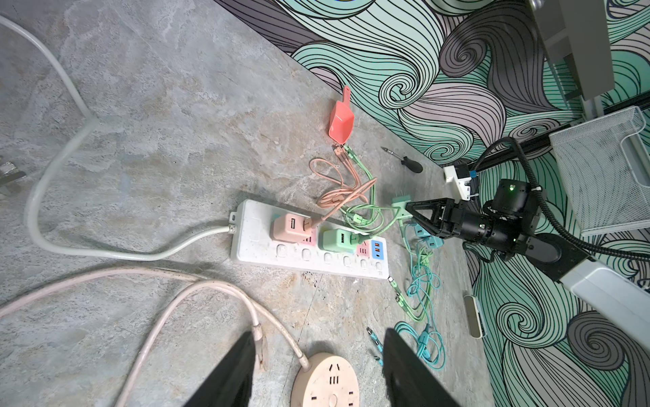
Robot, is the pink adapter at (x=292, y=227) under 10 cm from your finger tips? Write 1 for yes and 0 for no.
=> 0
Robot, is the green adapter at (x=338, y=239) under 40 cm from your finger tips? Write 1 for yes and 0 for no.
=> 1
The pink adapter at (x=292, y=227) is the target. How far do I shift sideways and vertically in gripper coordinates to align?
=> 3.2 cm to the left, then 5.9 cm down
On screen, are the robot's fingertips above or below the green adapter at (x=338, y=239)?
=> below
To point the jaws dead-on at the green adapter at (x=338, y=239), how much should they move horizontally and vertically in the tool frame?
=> 2.9 cm to the right, then 9.6 cm down
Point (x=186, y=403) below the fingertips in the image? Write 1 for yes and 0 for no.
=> 1
